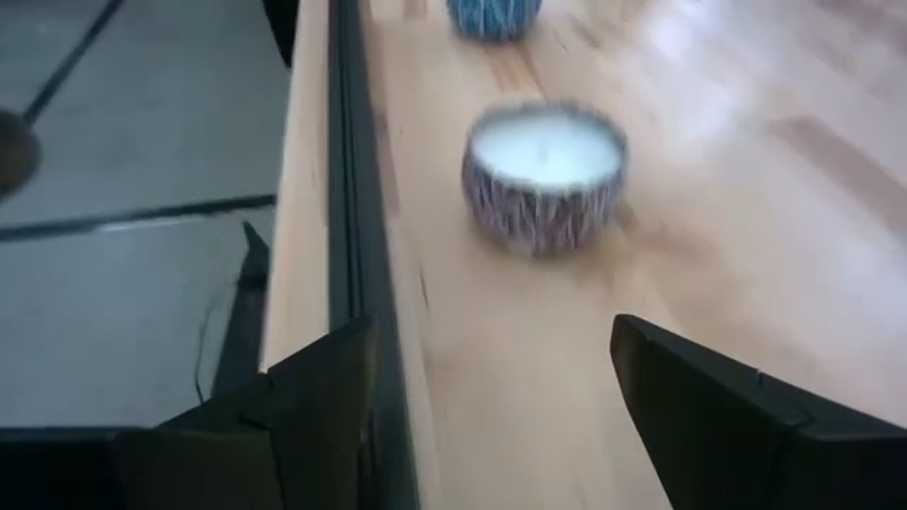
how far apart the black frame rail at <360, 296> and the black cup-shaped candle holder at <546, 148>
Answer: 8.4cm.
